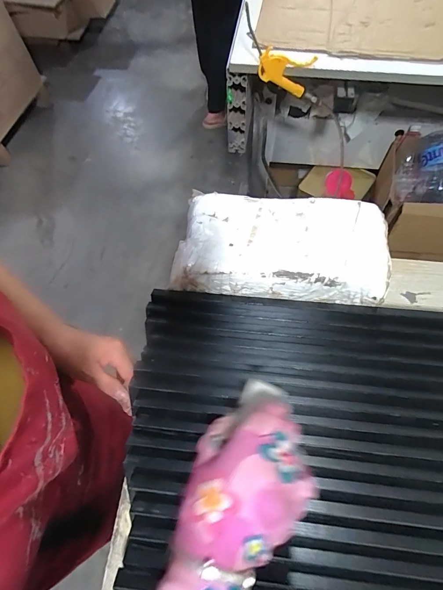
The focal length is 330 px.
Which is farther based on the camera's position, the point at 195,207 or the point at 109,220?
the point at 109,220

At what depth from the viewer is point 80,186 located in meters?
1.896

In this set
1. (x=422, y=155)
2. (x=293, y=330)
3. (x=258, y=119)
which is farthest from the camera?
(x=258, y=119)

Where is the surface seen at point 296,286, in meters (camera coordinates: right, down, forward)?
(0.086, -0.010, 0.372)

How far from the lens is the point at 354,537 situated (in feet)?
0.967

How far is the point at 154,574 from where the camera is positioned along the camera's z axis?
0.943 ft

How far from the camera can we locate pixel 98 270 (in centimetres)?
160.3

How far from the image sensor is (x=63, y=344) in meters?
0.376

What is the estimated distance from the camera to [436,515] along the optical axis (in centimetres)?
30.1

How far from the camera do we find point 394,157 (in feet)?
3.976

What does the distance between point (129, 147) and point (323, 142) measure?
53.36 inches

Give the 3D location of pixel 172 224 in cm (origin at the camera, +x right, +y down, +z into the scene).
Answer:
(-25.0, -36.0, 167.4)

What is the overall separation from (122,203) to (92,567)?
157.6 cm

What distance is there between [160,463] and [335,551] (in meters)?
0.176

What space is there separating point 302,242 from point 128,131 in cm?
221.7

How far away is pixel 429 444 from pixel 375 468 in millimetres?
62

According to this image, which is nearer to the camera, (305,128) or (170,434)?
(170,434)

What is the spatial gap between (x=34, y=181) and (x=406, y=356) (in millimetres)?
2191

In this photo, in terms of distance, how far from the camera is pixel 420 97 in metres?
1.129

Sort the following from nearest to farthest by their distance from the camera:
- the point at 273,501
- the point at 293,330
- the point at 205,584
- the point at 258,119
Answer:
1. the point at 205,584
2. the point at 273,501
3. the point at 293,330
4. the point at 258,119

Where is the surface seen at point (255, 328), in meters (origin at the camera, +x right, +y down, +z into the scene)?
(0.041, 0.040, 0.387)

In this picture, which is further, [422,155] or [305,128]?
[305,128]

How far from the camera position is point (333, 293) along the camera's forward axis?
0.378 m
